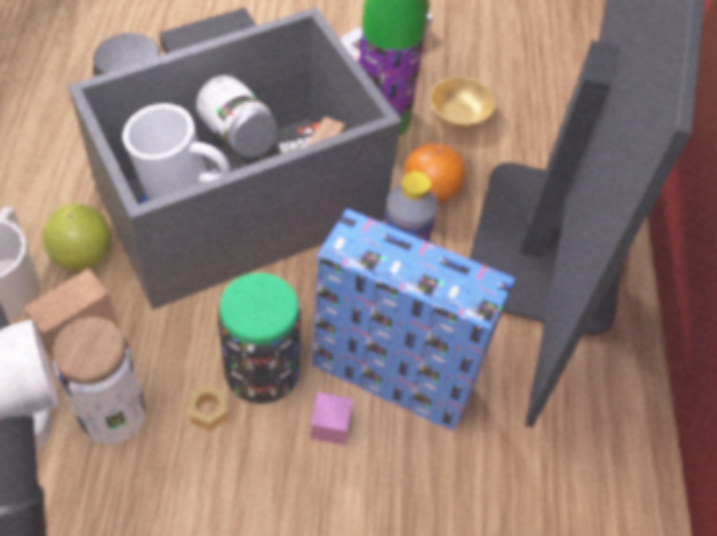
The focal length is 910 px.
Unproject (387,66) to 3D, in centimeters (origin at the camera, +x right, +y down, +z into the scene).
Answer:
(3.3, -23.5, 107.0)

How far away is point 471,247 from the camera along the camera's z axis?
42.50 inches

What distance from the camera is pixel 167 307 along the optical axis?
100.6 cm

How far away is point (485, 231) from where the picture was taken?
1.085 meters

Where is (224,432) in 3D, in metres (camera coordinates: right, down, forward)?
(-0.138, 0.170, 0.925)

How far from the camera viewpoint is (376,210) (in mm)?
1070

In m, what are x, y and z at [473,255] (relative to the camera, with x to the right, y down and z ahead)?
(0.132, -0.014, 1.063)

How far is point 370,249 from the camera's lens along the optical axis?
81.4 centimetres

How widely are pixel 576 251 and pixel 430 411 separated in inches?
9.59

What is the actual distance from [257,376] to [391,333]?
0.469 ft

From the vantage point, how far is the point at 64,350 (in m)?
0.806

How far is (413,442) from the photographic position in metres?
0.934

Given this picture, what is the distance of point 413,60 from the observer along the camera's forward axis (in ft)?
3.528

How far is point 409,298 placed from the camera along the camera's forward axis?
79.4cm
